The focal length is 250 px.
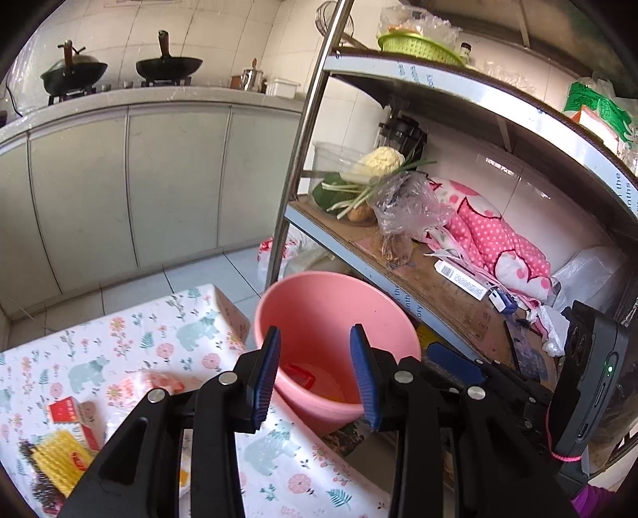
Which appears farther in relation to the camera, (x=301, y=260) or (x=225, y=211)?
(x=225, y=211)

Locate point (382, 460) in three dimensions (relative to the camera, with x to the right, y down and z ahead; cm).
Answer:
(13.0, 37.4, 36.9)

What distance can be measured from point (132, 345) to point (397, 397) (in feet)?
0.995

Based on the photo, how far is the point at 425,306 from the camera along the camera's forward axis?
40.7cm

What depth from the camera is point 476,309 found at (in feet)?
1.350

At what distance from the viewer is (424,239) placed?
1.924 ft

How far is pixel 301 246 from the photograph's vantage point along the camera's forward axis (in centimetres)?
94.9

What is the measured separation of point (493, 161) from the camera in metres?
0.532

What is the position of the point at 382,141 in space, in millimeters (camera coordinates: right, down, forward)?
(191, -380, 631)

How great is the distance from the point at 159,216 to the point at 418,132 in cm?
94.0

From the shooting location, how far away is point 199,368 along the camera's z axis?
0.805ft

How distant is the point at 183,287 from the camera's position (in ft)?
3.106

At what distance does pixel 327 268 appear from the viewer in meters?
0.681

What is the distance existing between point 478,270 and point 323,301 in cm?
42.6

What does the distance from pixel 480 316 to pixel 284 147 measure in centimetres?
102.0

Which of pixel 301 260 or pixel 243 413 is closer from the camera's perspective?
pixel 243 413

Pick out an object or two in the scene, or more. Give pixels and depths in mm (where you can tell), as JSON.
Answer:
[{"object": "metal shelf", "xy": [446, 294], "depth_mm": 427}, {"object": "soft clear bag", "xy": [406, 207]}, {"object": "tabletop", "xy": [131, 339], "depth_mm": 233}]

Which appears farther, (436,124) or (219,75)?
(219,75)
